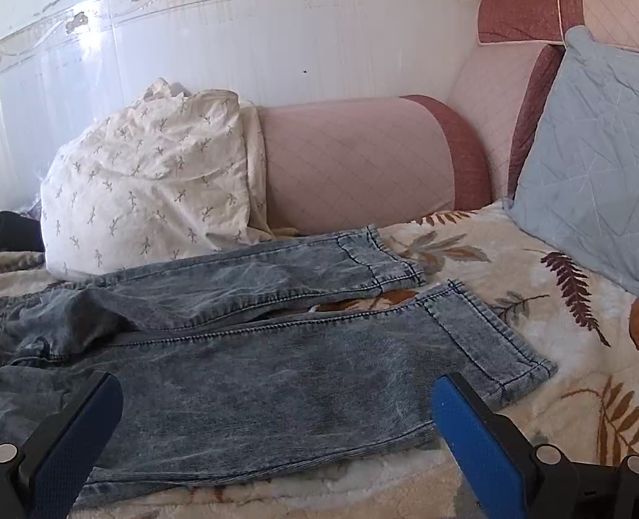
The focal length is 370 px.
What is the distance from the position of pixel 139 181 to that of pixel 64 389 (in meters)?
0.33

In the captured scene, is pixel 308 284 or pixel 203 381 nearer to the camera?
pixel 203 381

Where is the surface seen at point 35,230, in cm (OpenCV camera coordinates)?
(-53.2, -5.8, 55.0)

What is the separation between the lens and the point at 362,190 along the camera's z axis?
62.3cm

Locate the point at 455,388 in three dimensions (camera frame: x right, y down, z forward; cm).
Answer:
(4.0, 3.7, 9.8)

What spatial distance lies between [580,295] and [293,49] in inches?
30.33

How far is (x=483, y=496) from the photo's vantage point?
0.232 feet

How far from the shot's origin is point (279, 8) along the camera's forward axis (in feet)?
2.39

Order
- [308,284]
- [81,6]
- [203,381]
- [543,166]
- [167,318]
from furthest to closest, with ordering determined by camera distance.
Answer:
1. [81,6]
2. [543,166]
3. [308,284]
4. [167,318]
5. [203,381]

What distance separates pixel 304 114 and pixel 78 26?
2.115 ft

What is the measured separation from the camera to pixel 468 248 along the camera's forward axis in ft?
1.69

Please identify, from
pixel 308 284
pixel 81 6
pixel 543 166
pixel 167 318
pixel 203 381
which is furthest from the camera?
pixel 81 6

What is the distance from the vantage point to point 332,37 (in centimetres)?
77.7

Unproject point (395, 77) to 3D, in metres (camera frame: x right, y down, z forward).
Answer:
(0.201, -0.452, 0.839)

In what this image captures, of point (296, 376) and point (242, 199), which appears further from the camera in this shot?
point (242, 199)

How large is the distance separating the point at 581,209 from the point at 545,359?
1.005ft

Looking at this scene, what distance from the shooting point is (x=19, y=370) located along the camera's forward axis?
0.884ft

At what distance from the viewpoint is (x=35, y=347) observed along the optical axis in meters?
0.31

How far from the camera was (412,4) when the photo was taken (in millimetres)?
758

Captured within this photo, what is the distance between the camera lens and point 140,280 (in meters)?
0.46

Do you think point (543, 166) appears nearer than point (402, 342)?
No

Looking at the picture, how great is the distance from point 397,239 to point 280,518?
1.476 ft

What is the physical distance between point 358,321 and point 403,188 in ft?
1.13
